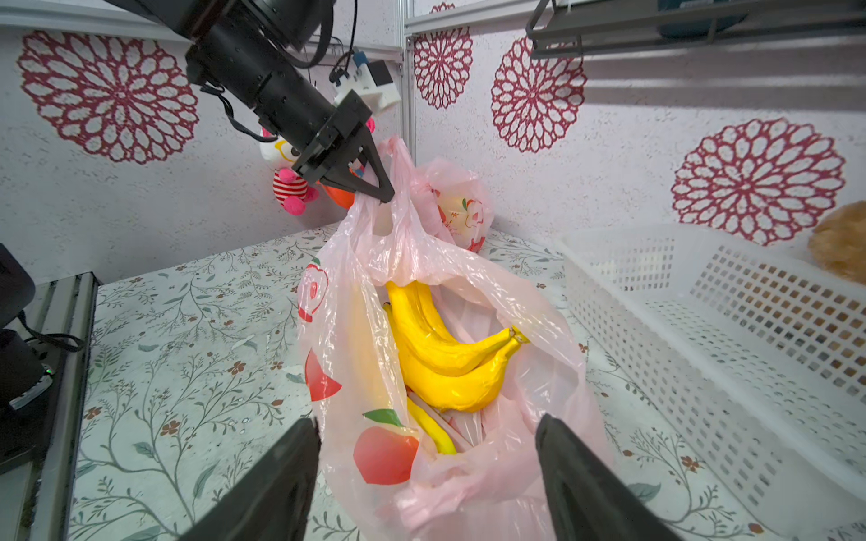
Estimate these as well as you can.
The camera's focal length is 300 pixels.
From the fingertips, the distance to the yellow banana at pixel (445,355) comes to 0.193 metres.
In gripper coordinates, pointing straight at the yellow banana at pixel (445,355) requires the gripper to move down.
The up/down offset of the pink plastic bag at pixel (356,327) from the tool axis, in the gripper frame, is 0.084 metres down.
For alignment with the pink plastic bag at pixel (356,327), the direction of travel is left.
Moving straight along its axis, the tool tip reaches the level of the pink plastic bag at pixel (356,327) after 0.161 metres.
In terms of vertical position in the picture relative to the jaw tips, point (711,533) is further down.
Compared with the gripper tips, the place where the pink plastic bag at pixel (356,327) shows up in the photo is higher.
